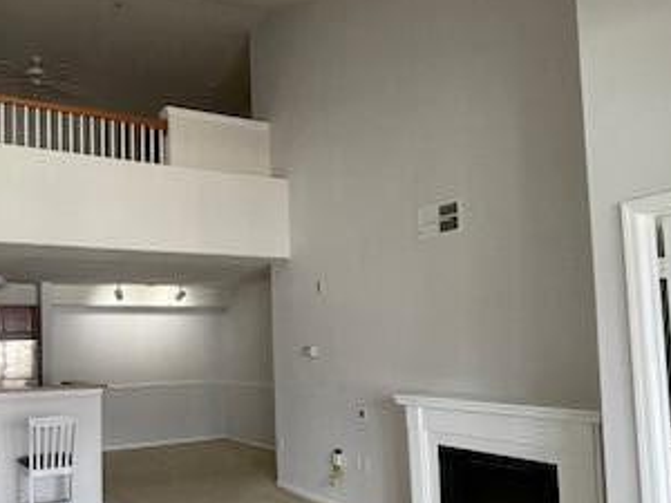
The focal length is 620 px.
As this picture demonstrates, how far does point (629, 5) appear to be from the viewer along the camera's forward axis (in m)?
3.24

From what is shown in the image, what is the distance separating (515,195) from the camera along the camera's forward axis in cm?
445

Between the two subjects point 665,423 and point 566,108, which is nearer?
point 665,423

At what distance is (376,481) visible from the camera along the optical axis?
17.1 feet

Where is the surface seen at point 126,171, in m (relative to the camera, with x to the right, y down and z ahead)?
(-1.88, -0.72, 5.33)

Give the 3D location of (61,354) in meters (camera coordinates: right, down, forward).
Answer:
(-3.95, 1.48, 8.20)

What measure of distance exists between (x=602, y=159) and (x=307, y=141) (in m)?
3.30

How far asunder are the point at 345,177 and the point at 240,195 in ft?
3.44

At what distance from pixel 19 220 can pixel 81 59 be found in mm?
3509

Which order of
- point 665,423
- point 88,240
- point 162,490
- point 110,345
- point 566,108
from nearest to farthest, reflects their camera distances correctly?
point 665,423 → point 566,108 → point 88,240 → point 162,490 → point 110,345

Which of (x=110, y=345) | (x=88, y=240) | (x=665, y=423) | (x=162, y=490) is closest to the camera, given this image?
(x=665, y=423)

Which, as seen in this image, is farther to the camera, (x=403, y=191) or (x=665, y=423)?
(x=403, y=191)

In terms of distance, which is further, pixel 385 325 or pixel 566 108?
pixel 385 325

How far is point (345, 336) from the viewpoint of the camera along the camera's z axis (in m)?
5.58

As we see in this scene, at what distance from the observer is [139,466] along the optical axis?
7.29 metres

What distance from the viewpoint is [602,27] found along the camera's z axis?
3306mm

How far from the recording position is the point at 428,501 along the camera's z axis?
4.43 m

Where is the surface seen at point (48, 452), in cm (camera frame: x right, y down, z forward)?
(-235, 165, 457)

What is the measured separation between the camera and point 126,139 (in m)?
5.78

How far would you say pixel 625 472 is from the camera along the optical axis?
3.08 m

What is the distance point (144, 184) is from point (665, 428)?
13.8ft

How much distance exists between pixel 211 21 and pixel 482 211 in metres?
3.85

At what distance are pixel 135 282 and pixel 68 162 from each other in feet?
10.4
